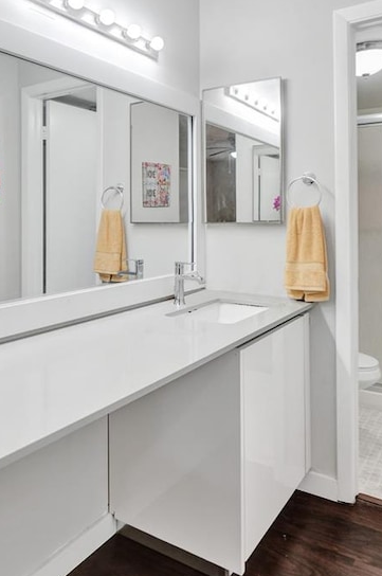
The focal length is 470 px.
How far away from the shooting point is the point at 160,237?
7.12 ft

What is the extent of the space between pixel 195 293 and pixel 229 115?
2.93 ft

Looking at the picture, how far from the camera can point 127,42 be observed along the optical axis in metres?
1.83

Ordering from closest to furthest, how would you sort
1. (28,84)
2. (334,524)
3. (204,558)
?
1. (28,84)
2. (204,558)
3. (334,524)

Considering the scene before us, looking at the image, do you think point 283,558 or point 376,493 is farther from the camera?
point 376,493

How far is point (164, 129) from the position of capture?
2.13 m

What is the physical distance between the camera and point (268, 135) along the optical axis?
213 cm

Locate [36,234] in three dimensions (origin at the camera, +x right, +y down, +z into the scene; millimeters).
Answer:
(-519, -187, 1577)

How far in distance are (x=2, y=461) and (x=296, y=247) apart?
5.00 ft

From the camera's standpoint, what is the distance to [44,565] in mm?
1723

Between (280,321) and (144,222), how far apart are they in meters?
0.73

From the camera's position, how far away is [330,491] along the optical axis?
2209 mm

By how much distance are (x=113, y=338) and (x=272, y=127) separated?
1.22m

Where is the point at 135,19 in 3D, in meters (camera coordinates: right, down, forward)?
(-0.24, -1.15, 1.88)

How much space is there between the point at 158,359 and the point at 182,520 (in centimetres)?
72

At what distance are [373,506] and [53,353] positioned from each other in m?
1.57

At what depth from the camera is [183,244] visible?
2338 mm

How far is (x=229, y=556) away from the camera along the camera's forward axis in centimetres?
167

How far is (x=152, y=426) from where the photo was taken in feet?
5.81

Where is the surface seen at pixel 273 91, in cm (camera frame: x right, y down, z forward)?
(38, -91, 208)

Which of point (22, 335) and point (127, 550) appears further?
point (127, 550)

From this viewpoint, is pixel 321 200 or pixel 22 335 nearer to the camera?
pixel 22 335

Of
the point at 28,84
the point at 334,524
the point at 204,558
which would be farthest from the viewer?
the point at 334,524
